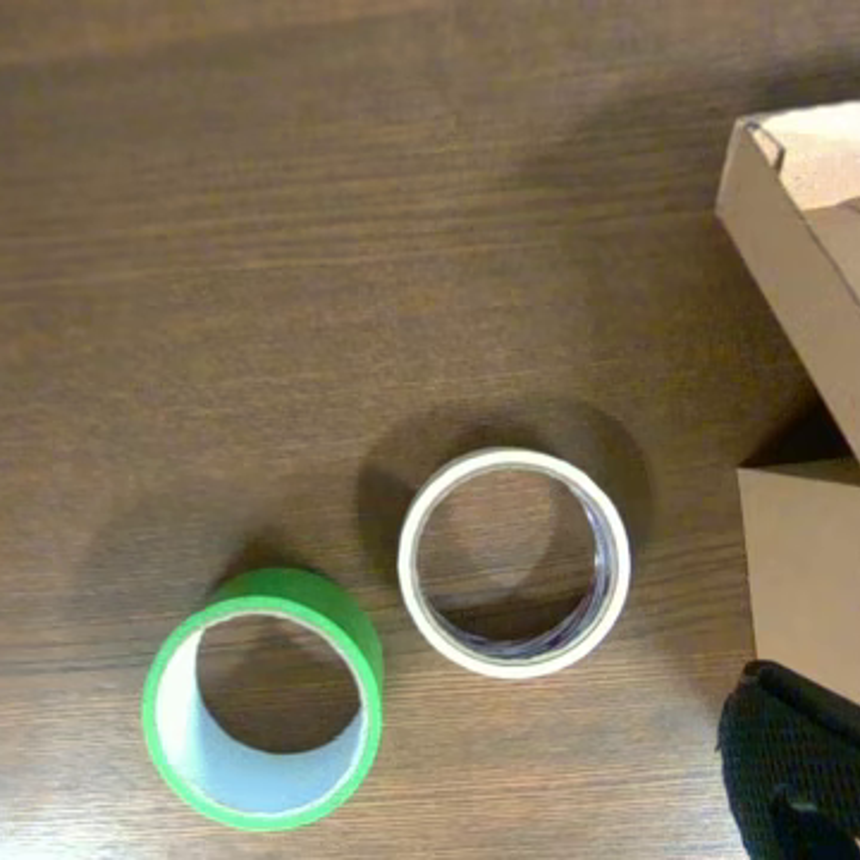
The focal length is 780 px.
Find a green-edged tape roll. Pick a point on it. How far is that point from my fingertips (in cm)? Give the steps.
Where the fingertips would meet: at (353, 706), depth ≈ 9.5 cm
Green-edged tape roll: at (259, 789), depth ≈ 30.8 cm
Forward = object depth − fingertip depth = 30.8 − 9.5 = 21.3 cm
Right of the fingertips ≈ -4.0 cm
Down from the fingertips ≈ 10.8 cm
Total distance = √(forward² + right² + down²) = √(21.3² + (-4.0)² + 10.8²) = 24.2 cm
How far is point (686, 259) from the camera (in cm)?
32.1
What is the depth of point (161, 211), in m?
0.336
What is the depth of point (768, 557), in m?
0.304
